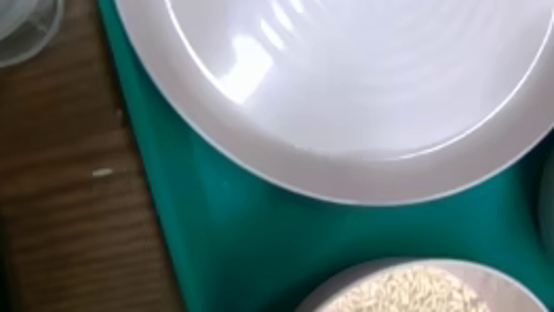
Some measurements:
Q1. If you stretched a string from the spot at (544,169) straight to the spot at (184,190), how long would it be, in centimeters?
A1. 14 centimeters

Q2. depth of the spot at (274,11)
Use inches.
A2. 10 inches

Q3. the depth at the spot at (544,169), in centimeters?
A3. 27 centimeters

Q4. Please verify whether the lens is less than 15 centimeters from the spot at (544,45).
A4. No

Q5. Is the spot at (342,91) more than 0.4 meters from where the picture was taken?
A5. No

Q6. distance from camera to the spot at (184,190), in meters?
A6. 0.26 meters

